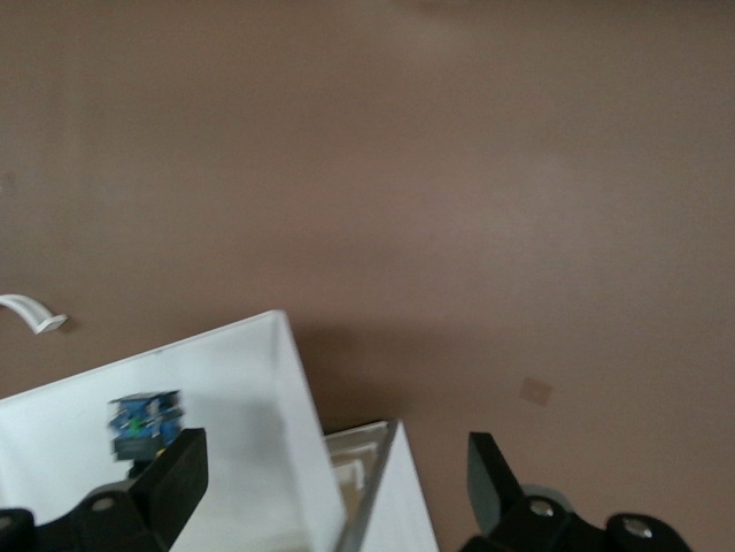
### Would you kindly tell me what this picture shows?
It shows a robot gripper's black fingers near a white open compartment, with a small blue and dark item by the left finger and a brown surface filling most of the view.

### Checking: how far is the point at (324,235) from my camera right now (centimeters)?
51 centimetres

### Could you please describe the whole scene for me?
A plain brown surface fills most of the view, with a white open box-like compartment at the lower left and another narrow one beside it. A small blue and dark item sits in front of the white compartment, and a curved white piece shows at the left edge. Two black gripper fingers reach in from the bottom corners.

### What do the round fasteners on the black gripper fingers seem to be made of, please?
They seem to be made of shiny metal.

